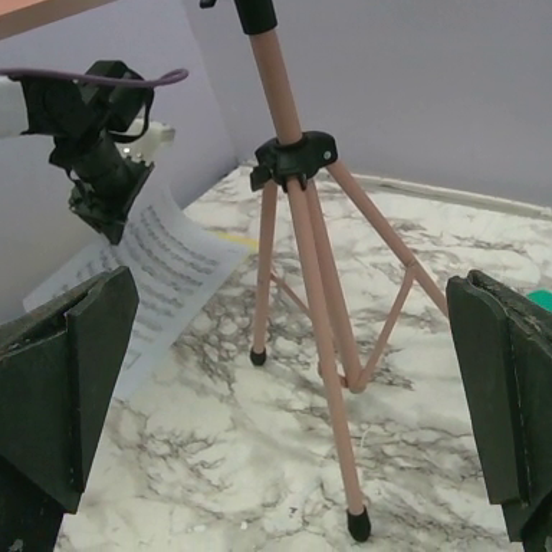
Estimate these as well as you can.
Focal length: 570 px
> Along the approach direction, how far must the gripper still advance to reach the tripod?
around 21.9 cm
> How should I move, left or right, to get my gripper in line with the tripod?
left
